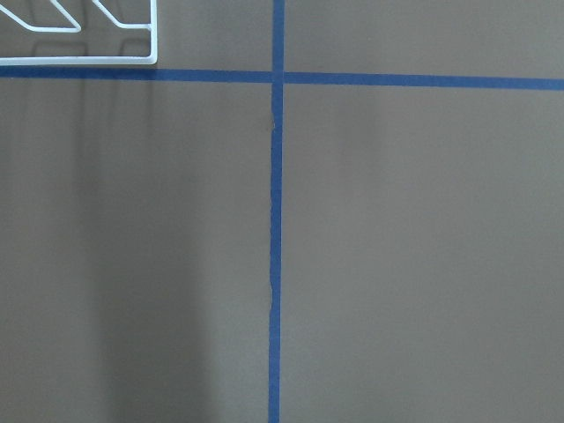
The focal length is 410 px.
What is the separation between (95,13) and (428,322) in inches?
15.49

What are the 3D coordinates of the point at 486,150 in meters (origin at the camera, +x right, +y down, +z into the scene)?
(0.182, -0.054, 0.365)

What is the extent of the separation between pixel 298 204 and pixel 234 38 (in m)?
0.15

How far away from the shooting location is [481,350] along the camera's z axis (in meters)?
0.37

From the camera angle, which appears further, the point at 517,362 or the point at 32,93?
the point at 517,362

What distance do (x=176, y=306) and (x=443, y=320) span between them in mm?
239

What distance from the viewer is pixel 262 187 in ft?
1.17

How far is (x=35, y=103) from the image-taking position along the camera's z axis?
0.34m

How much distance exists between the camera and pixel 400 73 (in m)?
0.36

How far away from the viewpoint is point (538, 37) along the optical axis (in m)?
0.36

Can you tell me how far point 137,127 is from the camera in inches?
13.68

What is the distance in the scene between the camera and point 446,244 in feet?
1.20

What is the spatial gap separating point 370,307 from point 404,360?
5.9 centimetres

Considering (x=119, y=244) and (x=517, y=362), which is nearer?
(x=119, y=244)

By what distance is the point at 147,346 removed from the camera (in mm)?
354

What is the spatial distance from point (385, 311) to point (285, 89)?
0.21 meters

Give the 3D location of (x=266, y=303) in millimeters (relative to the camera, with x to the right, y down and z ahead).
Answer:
(-15, 82, 359)

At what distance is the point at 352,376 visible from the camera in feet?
1.20

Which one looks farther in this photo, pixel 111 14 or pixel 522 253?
pixel 522 253

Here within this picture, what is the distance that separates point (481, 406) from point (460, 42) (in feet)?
1.08

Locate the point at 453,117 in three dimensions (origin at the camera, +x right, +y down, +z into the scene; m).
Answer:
(0.152, -0.082, 0.363)
